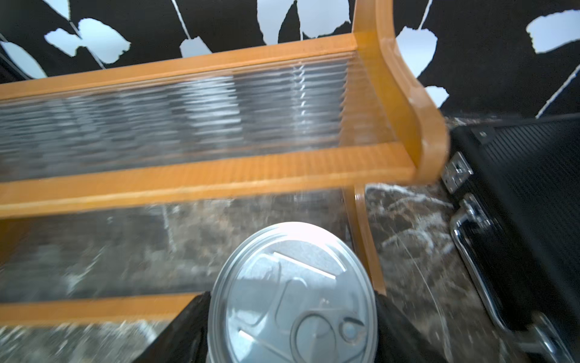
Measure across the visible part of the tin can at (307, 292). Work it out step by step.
Physical span ≈ 7.2 cm
Edge pixels: (212, 292), (373, 292)
Apparent span = 373 - 212 = 161 px
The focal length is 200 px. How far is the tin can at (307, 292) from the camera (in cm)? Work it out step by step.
Depth = focal length * physical span / apparent span = 200 * 7.2 / 161 = 8.9 cm
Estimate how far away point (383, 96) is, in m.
0.13
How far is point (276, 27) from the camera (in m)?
0.33
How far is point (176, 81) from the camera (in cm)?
18.2
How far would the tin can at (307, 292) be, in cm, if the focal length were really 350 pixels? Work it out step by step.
Depth = focal length * physical span / apparent span = 350 * 7.2 / 161 = 15.7 cm
